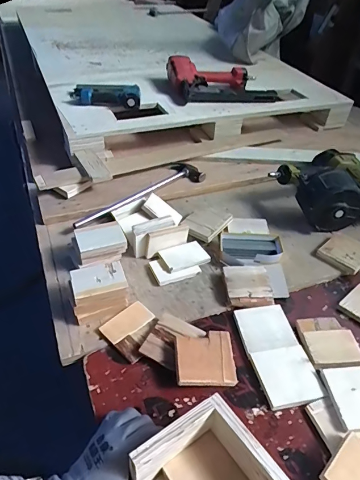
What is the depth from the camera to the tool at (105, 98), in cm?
104.5
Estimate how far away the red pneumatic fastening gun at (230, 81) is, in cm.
116.1
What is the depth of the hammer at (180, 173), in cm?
90.3
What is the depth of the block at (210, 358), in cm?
58.0
